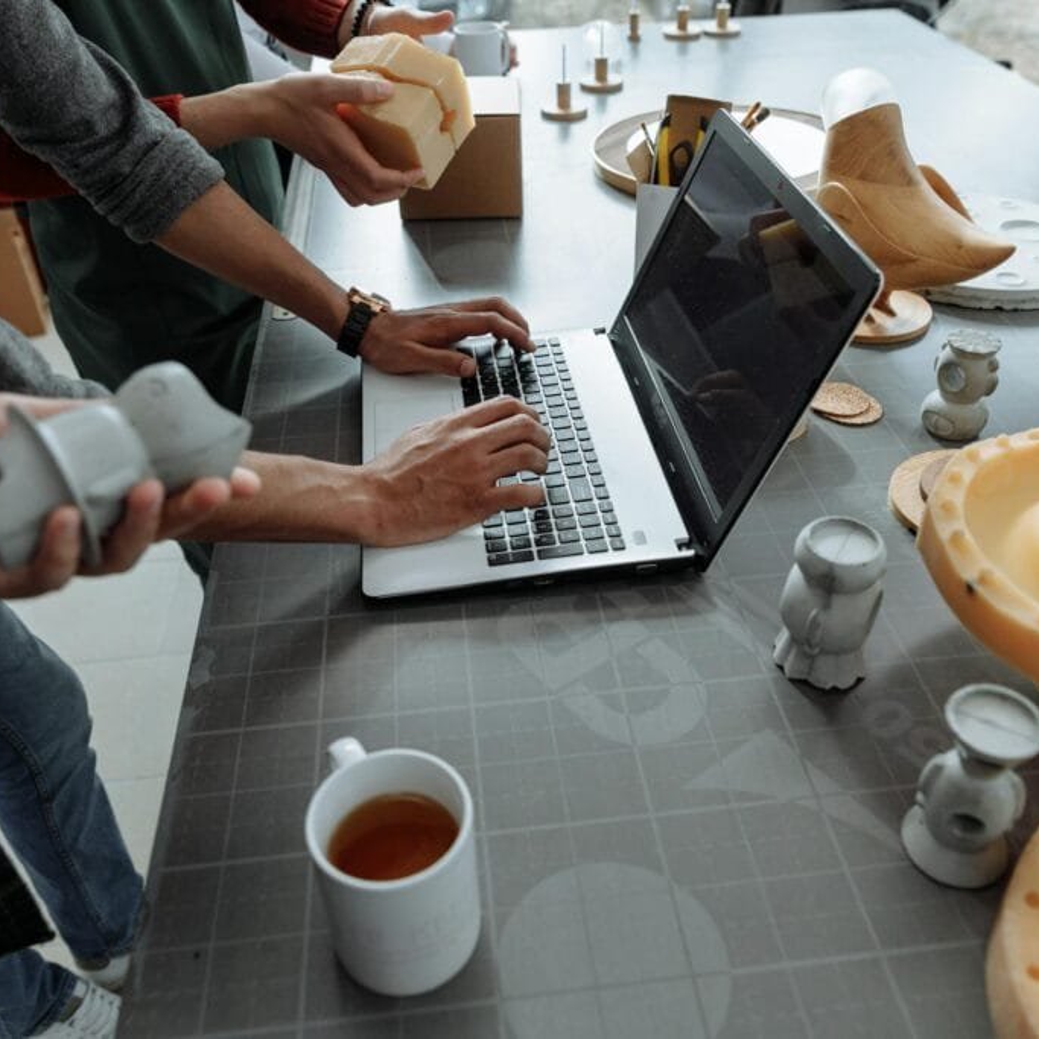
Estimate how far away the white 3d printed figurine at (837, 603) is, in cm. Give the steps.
Opposite edges: (851, 517), (809, 686)
True span: about 12.4 cm
Span in pixels = sqrt((851 - 809)^2 + (686 - 517)^2) = 174 px
Focal length: about 950 px
Distance from the camera = focal length * true span / span in pixels = 950 * 12.4 / 174 = 67.7 cm
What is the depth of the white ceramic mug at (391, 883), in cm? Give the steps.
Opposite edges: (385, 748), (408, 997)
True span: about 13.8 cm
Span in pixels = sqrt((408 - 385)^2 + (997 - 748)^2) = 250 px
Distance from the camera = focal length * true span / span in pixels = 950 * 13.8 / 250 = 52.4 cm
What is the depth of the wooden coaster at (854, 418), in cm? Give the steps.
Opposite edges: (818, 415), (883, 408)
True span: about 6.9 cm
Span in pixels = sqrt((883 - 818)^2 + (415 - 408)^2) = 65 px
Distance from the camera = focal length * true span / span in pixels = 950 * 6.9 / 65 = 100.8 cm
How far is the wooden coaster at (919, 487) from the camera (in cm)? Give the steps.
Opposite edges: (953, 450), (913, 535)
True span: about 8.8 cm
Span in pixels = sqrt((953 - 913)^2 + (535 - 450)^2) = 94 px
Distance from the camera = focal length * true span / span in pixels = 950 * 8.8 / 94 = 88.9 cm
